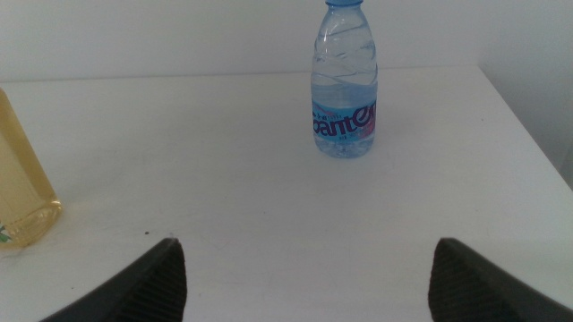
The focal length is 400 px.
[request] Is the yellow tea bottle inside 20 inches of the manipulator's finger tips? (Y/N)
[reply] Y
